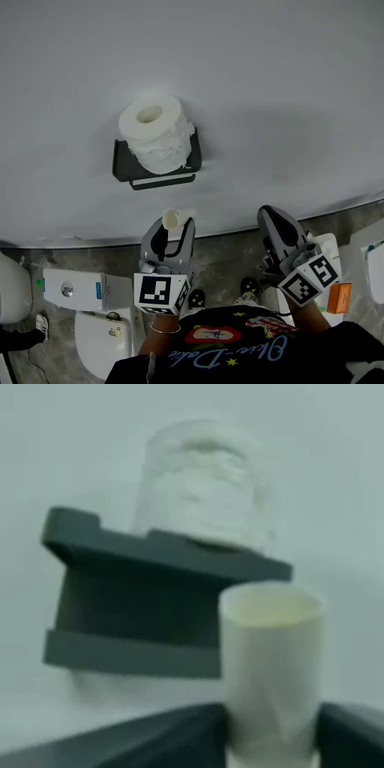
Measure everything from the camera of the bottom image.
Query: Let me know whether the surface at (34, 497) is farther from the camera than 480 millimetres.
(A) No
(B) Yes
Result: A
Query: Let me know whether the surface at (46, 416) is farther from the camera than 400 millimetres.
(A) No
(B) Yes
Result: A
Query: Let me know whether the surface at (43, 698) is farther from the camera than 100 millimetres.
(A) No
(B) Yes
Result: B
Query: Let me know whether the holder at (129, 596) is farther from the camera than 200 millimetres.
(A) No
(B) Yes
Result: B
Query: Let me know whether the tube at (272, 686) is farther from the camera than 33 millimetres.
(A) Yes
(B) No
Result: A
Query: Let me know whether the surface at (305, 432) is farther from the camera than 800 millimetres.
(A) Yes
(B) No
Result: B
